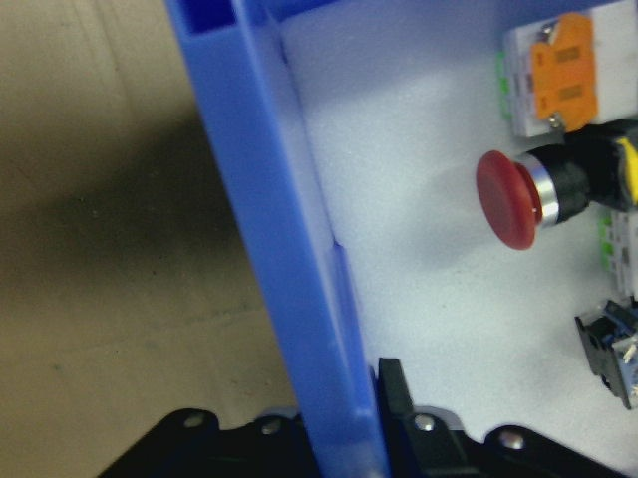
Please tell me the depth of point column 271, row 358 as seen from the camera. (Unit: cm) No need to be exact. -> 28
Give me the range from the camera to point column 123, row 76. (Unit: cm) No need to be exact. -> 23
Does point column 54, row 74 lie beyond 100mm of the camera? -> yes
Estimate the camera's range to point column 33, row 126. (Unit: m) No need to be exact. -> 0.24
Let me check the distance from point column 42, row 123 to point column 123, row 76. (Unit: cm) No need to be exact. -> 5
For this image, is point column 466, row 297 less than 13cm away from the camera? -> no
